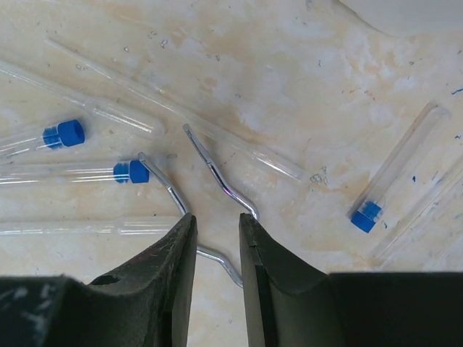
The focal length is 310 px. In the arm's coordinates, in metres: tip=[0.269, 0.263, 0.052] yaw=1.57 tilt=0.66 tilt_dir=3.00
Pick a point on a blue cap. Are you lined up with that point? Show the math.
Blue cap: at (364, 220)
Going straight down, the gripper lands at: (213, 197)
Gap right in the picture ~ 0.089 m
Gap up in the picture ~ -0.014 m
Picture right, in the arm's axes = (cos(yaw), sin(yaw)) = (cos(1.57), sin(1.57)) = (0.001, 1.000)
Picture up, in the arm's axes = (-sin(yaw), cos(yaw)) = (-1.000, 0.001)
Move = gap right * picture right + gap up * picture up = 0.089 * (0.001, 1.000) + (-0.014) * (-1.000, 0.001) = (0.014, 0.089) m
Target = tip + move = (0.269, 0.263) + (0.014, 0.089) = (0.283, 0.352) m
Distance to move = sqrt(0.014**2 + 0.089**2) = 0.090 m
Lined up (within 0.02 m)? 0.090 >= 0.02, so no
